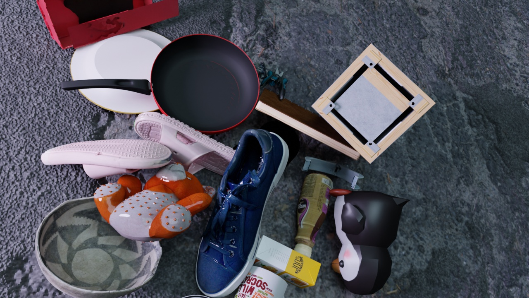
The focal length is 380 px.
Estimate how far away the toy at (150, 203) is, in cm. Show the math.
Edges: (102, 216), (214, 189)
Actual size across the line of sight: about 18.8 cm
Size in the image = sqrt((214 - 102)^2 + (216 - 189)^2) = 115 px
Depth = focal length * actual size / size in the image = 380 * 18.8 / 115 = 62.1 cm
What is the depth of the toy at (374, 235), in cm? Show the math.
Edges: (369, 191), (369, 294)
Actual size across the line of sight: about 19.1 cm
Size in the image = 294 - 191 = 103 px
Depth = focal length * actual size / size in the image = 380 * 19.1 / 103 = 70.5 cm
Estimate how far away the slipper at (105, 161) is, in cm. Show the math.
Edges: (42, 162), (171, 152)
Actual size across the line of sight: about 21.6 cm
Size in the image = sqrt((171 - 42)^2 + (162 - 152)^2) = 129 px
Depth = focal length * actual size / size in the image = 380 * 21.6 / 129 = 63.6 cm
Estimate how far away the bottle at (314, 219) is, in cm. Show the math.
Edges: (321, 173), (302, 254)
Actual size across the line of sight: about 16.1 cm
Size in the image = sqrt((321 - 302)^2 + (254 - 173)^2) = 83 px
Depth = focal length * actual size / size in the image = 380 * 16.1 / 83 = 73.7 cm
